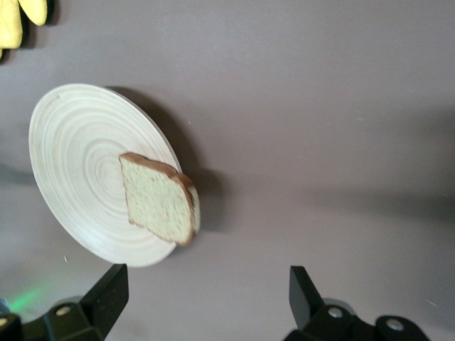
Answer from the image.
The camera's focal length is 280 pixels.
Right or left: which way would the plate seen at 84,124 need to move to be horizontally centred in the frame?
right
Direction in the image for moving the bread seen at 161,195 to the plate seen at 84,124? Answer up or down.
up
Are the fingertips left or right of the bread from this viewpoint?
right
